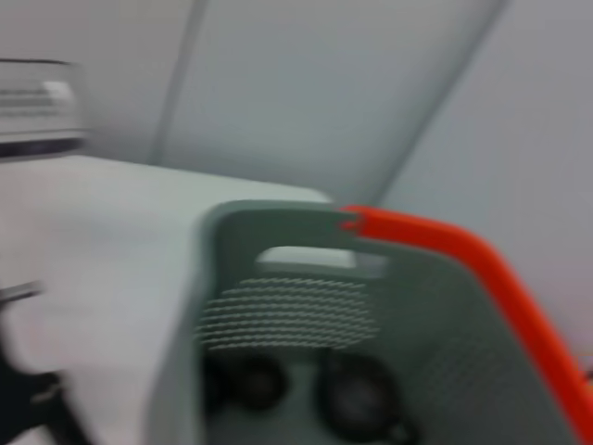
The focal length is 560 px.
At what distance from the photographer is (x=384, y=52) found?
0.687 metres

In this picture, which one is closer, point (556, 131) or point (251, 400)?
point (251, 400)

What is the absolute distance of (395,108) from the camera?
751 millimetres

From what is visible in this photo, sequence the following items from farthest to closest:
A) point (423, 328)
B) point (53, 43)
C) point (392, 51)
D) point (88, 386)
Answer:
point (392, 51), point (53, 43), point (423, 328), point (88, 386)

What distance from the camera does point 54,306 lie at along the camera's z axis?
19.36 inches

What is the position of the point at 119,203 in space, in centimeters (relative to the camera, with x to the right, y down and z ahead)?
(-19.8, -2.4, 61.1)

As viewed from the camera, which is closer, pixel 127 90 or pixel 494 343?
pixel 494 343

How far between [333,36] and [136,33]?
0.722 feet

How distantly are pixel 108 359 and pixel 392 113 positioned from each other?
478 millimetres

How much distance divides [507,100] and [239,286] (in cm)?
41.5

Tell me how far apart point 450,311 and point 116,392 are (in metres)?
0.290

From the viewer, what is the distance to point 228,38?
0.635m

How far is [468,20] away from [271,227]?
431mm

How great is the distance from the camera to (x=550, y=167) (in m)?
0.597

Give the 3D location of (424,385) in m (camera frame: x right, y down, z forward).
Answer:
(0.116, 0.150, 0.533)

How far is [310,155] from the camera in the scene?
775mm

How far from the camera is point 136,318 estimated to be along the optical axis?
513mm

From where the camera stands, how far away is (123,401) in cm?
45.1

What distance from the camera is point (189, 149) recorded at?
2.392 feet

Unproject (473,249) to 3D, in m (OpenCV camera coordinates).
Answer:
(0.140, 0.019, 0.461)

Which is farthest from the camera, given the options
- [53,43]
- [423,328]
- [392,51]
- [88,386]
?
[392,51]

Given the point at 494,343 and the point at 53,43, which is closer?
the point at 494,343

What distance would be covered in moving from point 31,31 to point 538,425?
59.7cm
